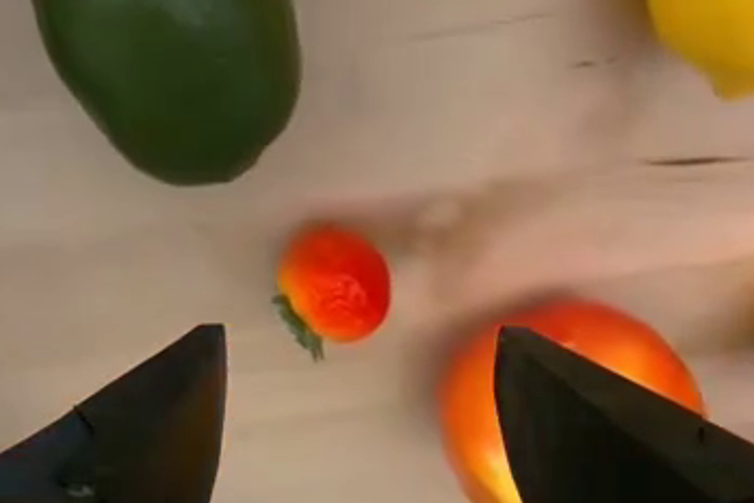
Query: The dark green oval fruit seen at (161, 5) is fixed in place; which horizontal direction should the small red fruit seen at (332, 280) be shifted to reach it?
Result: Left
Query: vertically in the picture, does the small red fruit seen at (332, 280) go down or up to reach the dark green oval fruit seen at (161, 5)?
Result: Up
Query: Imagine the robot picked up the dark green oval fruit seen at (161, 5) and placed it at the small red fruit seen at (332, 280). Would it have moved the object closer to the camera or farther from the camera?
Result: Farther
